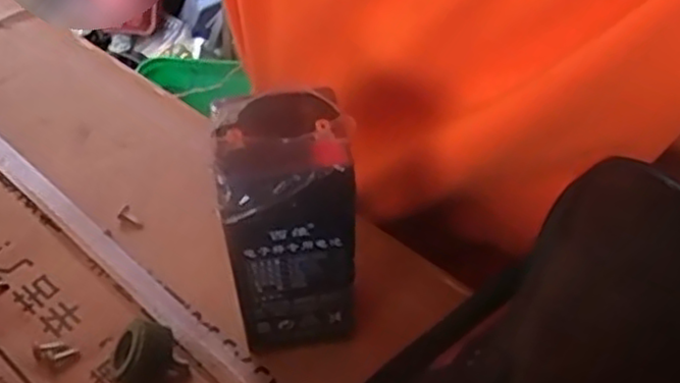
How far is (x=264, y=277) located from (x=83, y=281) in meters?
0.11

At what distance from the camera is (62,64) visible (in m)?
0.46

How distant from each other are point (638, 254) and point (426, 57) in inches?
4.16

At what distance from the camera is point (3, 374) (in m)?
0.31

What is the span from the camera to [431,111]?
0.30 metres

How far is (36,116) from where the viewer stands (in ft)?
1.37

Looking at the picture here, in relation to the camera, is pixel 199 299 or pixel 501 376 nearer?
pixel 501 376

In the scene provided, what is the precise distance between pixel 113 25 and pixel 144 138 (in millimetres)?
1615

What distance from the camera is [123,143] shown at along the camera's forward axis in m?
0.40

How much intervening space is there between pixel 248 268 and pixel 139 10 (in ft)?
5.94

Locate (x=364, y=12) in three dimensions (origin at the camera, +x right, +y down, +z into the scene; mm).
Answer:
(10, -71, 288)

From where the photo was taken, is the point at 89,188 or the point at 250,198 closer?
the point at 250,198

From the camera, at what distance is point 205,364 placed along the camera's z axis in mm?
306

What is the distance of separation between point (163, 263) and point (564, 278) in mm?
188

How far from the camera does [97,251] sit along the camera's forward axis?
0.35 metres

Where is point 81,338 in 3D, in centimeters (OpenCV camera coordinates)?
(-11.4, 6.5, 31.9)

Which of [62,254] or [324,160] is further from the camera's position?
[62,254]

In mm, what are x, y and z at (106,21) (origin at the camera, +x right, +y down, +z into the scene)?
(-609, -443, 1892)

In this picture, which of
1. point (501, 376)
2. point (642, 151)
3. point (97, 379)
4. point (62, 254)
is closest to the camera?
point (501, 376)

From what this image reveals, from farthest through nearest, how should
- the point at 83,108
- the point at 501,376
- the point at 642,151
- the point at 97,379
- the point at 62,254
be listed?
the point at 83,108
the point at 62,254
the point at 97,379
the point at 642,151
the point at 501,376

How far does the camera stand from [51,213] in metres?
0.37

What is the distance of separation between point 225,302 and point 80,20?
1.76 meters

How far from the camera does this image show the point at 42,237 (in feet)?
1.17
